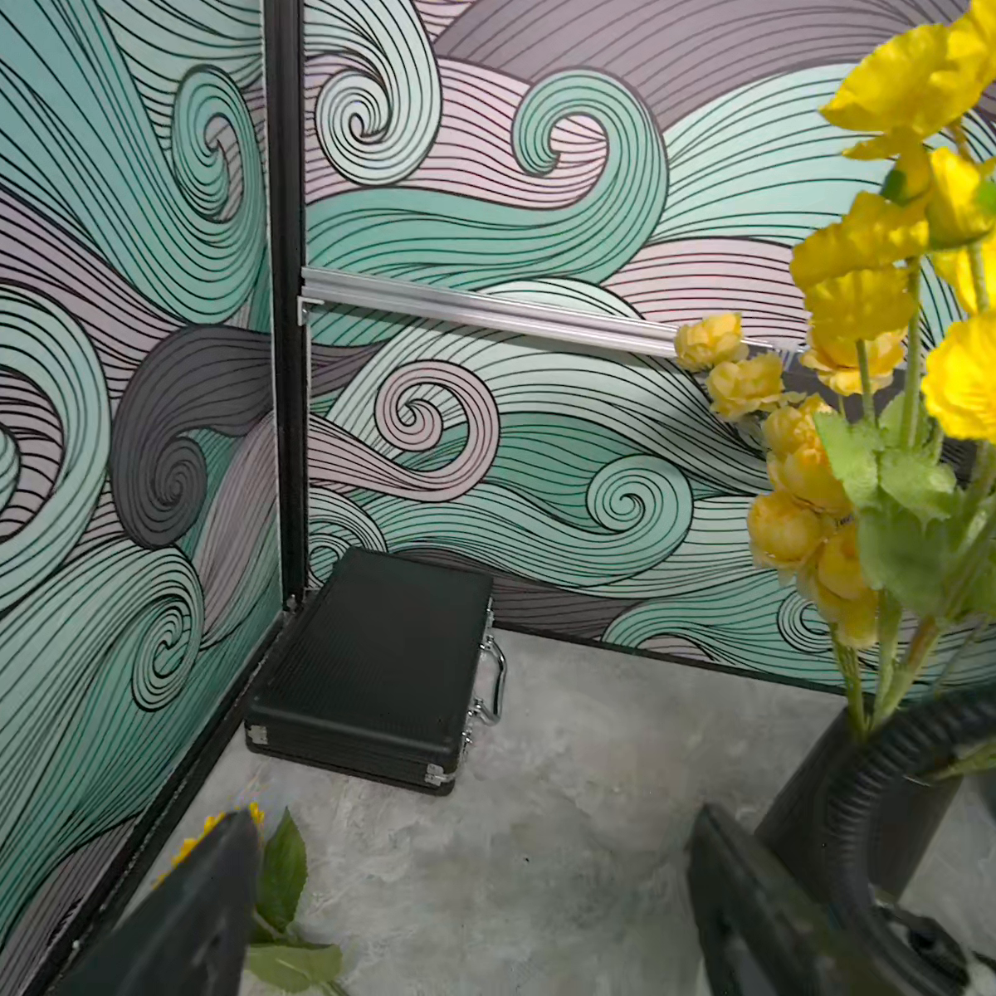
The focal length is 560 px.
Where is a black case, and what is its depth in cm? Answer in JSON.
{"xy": [363, 707], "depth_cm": 53.7}
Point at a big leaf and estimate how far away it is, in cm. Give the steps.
Position in the image: (851, 441)
Opposite edges: (842, 415), (874, 501)
Size in the image = sqrt((874 - 842)^2 + (501 - 415)^2) = 92 px
Real size: about 4.5 cm
Depth = focal length * real size / size in the image = 560 * 4.5 / 92 = 27.4 cm
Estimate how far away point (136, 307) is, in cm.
41.6
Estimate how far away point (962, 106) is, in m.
0.165
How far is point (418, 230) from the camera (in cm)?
62.0
